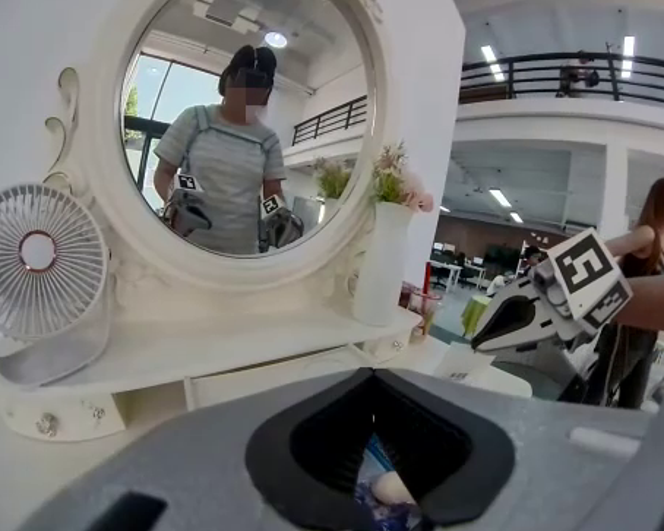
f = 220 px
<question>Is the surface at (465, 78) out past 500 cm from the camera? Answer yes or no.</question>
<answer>No.</answer>
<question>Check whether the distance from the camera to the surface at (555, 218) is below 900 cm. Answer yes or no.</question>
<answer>Yes.</answer>
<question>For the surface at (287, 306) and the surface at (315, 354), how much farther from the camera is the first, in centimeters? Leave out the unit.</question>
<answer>10.3</answer>
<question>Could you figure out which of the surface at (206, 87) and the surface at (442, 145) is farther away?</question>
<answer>surface at (442, 145)</answer>
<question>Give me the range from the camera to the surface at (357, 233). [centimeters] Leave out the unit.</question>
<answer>46.4</answer>
